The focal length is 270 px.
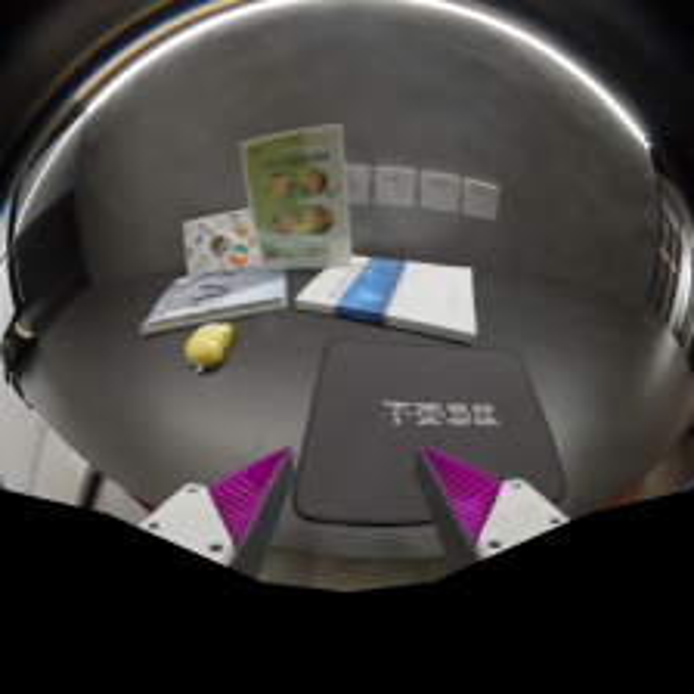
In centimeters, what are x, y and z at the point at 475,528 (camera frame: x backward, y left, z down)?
(-7.0, -4.5, 6.4)

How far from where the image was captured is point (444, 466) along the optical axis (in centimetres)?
12.9

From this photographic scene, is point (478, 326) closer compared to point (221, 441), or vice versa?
point (221, 441)

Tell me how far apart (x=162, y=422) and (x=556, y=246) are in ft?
3.056

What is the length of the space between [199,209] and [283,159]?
29.3 centimetres

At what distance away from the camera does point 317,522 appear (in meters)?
0.202

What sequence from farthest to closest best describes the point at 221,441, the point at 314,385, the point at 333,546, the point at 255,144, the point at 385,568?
the point at 385,568
the point at 255,144
the point at 314,385
the point at 221,441
the point at 333,546

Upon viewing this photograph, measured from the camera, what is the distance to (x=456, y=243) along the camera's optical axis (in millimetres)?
590

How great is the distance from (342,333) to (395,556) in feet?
1.038

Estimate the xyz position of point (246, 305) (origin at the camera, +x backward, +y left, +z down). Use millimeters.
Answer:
(-445, 176, -71)

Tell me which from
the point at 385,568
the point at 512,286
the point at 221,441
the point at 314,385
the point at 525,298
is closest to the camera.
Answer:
the point at 221,441

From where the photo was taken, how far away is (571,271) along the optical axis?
0.571 metres

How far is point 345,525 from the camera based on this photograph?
0.655 feet

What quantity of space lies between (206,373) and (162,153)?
655 mm

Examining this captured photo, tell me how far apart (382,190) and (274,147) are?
0.256 metres

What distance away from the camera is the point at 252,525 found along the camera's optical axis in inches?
3.16

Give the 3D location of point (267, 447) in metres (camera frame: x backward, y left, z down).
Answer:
(-0.261, 0.083, 0.106)

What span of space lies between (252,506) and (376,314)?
0.357 meters

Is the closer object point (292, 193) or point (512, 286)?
point (292, 193)

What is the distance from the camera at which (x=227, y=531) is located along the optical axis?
0.071 m

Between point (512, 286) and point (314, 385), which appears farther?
point (512, 286)

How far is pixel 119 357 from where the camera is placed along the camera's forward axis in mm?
363

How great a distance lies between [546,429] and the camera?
0.848ft
